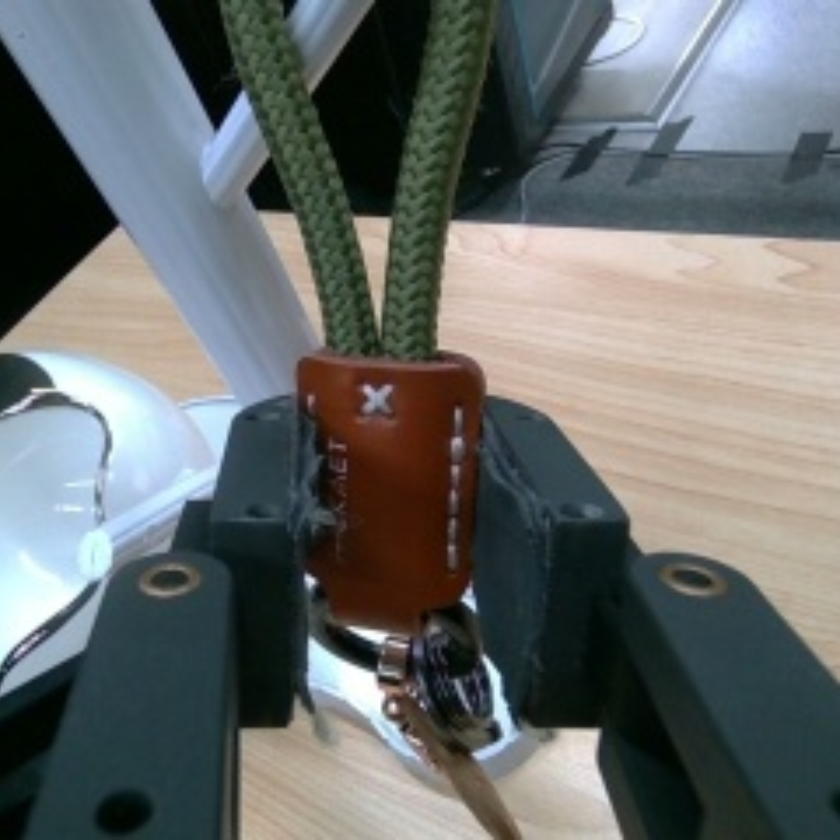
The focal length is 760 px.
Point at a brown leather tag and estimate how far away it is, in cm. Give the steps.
Position in the image: (393, 411)
Endpoints: (385, 631), (392, 362)
Apparent size = √((392 − 385)² + (631 − 362)²) = 269 px
Actual size ≈ 3.3 cm
Depth = focal length × actual size / apparent size = 760 × 3.3 / 269 = 9.3 cm
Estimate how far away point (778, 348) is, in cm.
28.5
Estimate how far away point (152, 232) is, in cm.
11.7
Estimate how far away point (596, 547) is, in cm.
7.4
